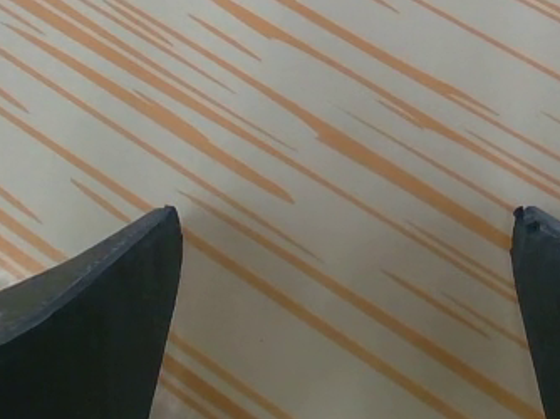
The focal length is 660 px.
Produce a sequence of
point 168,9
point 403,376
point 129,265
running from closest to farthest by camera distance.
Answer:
point 129,265, point 403,376, point 168,9

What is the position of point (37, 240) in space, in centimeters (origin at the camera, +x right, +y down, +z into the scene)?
(-6.0, 0.7, 17.1)

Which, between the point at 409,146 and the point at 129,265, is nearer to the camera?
the point at 129,265

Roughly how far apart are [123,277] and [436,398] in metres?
0.08

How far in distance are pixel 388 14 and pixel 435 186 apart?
0.05 m

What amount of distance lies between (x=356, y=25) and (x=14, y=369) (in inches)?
4.67

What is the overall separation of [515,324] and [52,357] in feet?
0.33

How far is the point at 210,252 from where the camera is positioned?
0.16m

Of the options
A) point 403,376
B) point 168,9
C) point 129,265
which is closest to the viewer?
point 129,265

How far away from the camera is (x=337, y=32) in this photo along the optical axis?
166mm

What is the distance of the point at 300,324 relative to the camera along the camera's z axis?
0.514ft

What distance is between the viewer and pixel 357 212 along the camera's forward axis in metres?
0.16

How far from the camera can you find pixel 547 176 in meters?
0.15

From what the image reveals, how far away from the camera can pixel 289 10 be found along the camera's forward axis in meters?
0.17

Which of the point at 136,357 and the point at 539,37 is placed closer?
the point at 136,357

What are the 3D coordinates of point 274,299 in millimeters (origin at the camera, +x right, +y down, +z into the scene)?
(-1, 21, 159)

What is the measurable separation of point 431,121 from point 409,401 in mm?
66

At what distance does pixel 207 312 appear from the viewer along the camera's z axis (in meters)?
0.16

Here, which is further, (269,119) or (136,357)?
(269,119)

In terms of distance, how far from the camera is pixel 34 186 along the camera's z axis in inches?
6.80

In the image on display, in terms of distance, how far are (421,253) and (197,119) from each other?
66 mm

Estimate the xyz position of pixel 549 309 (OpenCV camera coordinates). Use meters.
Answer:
(0.050, 0.019, 0.119)

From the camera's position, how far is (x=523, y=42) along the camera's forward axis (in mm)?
158
